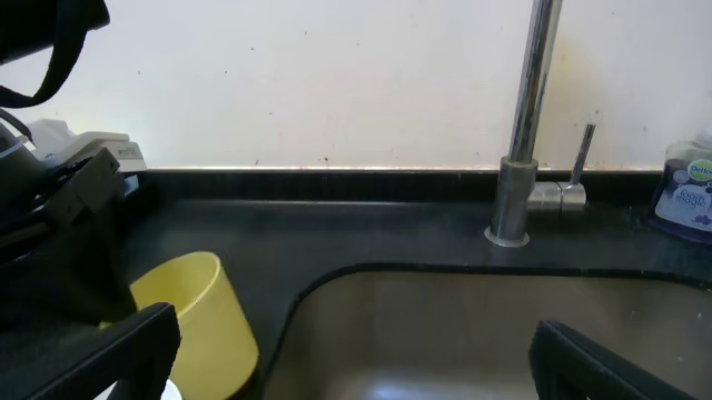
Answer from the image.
quick check: the faucet left or right of the tool tip
Right
Check: the soap bottle lies to the left of the end effector? Reply YES or NO.
NO
Left or right: where is the yellow cup relative to the jaws?
Left
How far must the end effector move forward until its tips are level with the faucet?
232 millimetres
how far away is the soap bottle from the camera in this shot
354 millimetres
